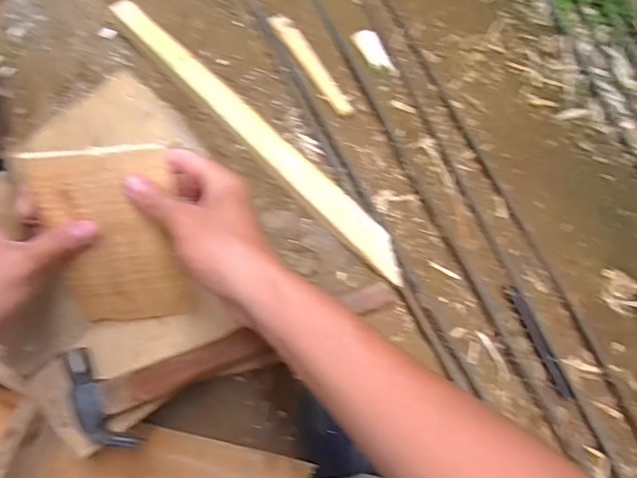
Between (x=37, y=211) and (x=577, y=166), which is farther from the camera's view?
(x=577, y=166)

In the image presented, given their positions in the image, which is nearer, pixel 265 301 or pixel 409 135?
pixel 265 301

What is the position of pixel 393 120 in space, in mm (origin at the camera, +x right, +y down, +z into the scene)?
(94, -148, 637)

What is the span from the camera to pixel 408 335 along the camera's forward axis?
562mm

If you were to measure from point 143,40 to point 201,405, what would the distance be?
382 millimetres

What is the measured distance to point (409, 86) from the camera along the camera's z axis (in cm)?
65.0

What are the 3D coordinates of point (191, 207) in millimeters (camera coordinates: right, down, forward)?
(-84, -21, 333)

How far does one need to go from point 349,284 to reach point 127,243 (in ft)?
0.837

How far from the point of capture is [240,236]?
329mm

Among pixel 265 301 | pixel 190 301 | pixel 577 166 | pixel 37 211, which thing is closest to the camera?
pixel 265 301

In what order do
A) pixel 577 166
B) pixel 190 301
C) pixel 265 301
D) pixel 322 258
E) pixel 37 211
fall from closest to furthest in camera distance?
pixel 265 301
pixel 37 211
pixel 190 301
pixel 322 258
pixel 577 166

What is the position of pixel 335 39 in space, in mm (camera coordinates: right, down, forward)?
(21, -254, 644)

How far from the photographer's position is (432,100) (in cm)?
64.9

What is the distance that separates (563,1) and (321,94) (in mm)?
367

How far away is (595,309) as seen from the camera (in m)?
0.602

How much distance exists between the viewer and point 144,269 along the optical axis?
0.412 metres

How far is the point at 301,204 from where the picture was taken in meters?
0.559

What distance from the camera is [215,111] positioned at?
0.552 meters

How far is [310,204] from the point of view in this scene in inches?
21.87

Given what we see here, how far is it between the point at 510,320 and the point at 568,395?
0.102 m

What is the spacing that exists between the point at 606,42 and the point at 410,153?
318 mm

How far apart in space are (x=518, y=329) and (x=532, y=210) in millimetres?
146
